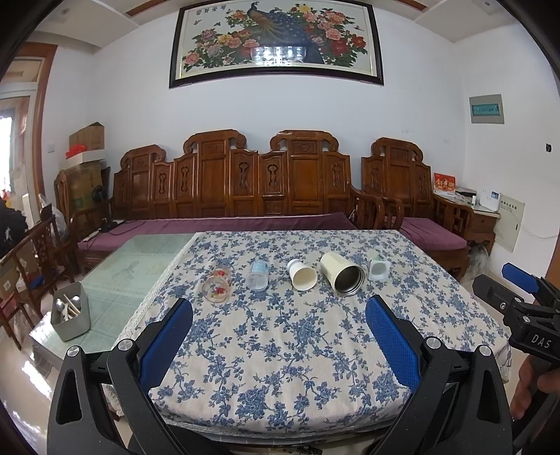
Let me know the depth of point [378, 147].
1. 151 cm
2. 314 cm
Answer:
1
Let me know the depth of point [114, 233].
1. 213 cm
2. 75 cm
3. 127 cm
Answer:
3
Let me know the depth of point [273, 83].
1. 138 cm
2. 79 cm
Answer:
1
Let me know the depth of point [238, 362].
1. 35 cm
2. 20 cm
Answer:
1
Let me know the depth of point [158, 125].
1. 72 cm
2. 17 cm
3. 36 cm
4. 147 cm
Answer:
4
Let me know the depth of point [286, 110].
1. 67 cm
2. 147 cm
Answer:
2
